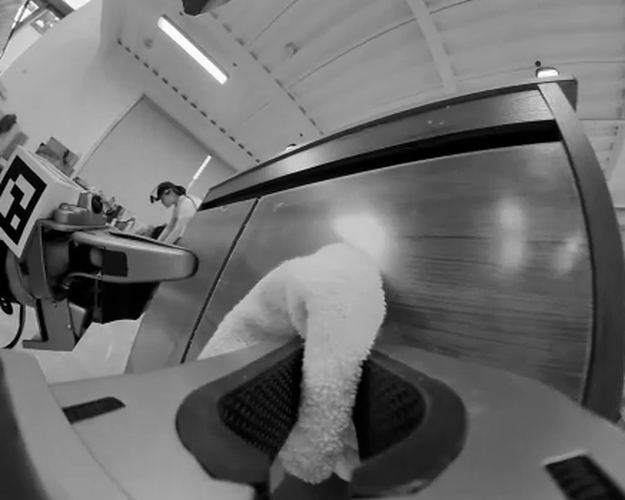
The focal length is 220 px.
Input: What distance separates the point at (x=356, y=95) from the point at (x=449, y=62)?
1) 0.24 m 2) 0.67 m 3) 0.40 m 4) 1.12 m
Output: 4
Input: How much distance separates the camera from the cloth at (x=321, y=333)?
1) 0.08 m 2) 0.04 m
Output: 1
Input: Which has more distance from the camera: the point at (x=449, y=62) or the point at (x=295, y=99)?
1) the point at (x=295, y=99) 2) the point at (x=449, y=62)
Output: 1
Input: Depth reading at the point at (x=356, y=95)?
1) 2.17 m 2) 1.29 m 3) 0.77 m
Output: 1
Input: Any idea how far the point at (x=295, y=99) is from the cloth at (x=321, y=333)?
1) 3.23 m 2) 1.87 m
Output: 1
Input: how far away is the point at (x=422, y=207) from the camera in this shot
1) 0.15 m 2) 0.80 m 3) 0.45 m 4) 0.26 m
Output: 1
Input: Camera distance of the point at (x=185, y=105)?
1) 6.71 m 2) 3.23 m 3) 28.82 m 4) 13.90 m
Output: 2
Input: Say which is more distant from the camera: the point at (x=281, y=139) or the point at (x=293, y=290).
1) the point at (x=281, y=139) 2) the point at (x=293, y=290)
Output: 1
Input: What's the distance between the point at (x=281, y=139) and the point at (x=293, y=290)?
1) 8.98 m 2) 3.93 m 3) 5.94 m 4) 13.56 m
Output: 2
